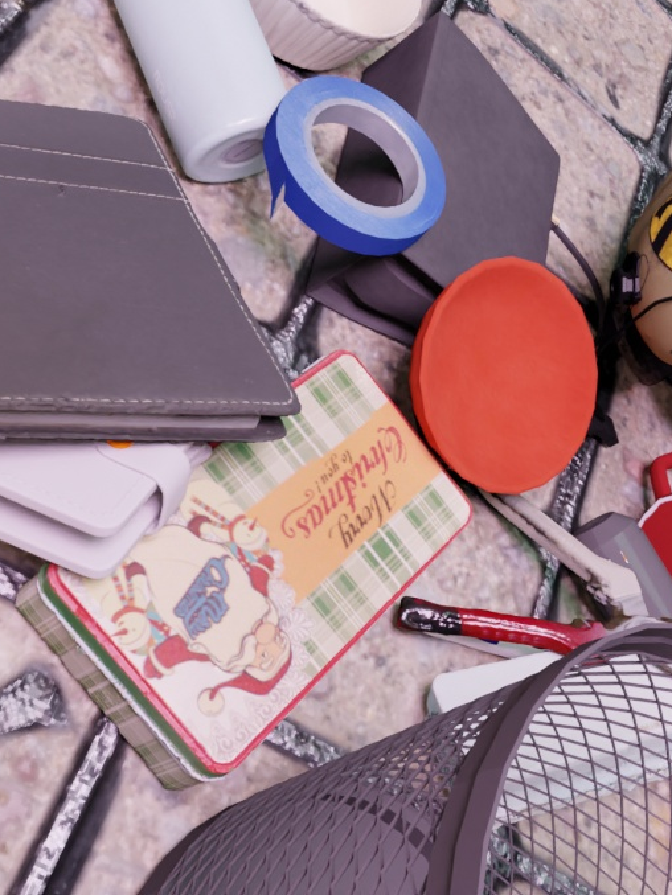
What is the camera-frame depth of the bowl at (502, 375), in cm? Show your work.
Edges: (505, 256), (505, 494)
Physical span across the line of sight ≈ 12.5 cm
Span in the image = 494 - 256 = 238 px
Focal length ≈ 1210 px
Depth = focal length × physical span / span in the image = 1210 × 12.5 / 238 = 63.6 cm
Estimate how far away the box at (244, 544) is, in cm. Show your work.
Edges: (94, 702), (422, 440)
Physical span across the line of sight ≈ 19.2 cm
Span in the image = √((422 - 94)² + (702 - 440)²) = 420 px
Depth = focal length × physical span / span in the image = 1210 × 19.2 / 420 = 55.3 cm
